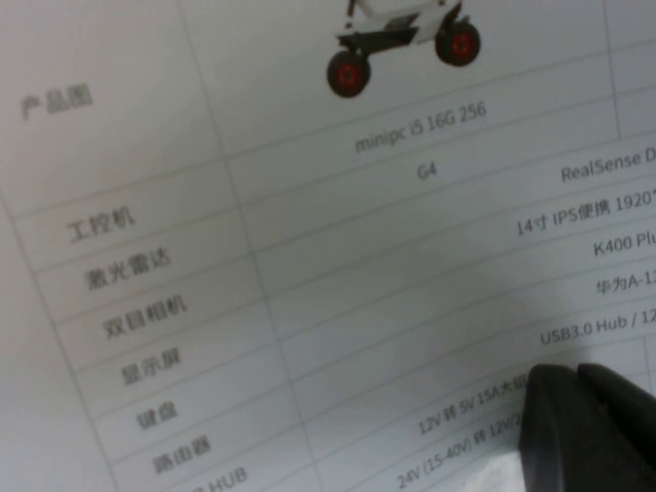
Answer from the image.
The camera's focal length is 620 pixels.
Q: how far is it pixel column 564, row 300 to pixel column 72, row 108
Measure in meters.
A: 0.096 m
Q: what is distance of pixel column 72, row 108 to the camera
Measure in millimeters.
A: 94 mm
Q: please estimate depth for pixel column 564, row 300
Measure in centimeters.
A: 12.4 cm
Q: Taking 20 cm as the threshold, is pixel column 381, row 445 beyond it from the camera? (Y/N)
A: N
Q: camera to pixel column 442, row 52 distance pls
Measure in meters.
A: 0.107 m
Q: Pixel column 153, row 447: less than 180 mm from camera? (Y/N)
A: Y
